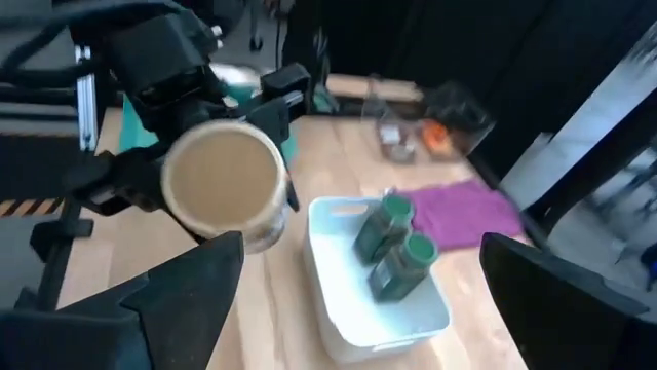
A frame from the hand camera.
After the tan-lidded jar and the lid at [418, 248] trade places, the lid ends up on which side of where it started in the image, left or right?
left
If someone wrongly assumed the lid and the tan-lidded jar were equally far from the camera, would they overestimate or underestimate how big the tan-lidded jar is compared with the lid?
overestimate
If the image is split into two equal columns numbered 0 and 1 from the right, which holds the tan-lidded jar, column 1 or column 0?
column 1
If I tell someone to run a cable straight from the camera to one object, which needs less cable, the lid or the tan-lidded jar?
the tan-lidded jar
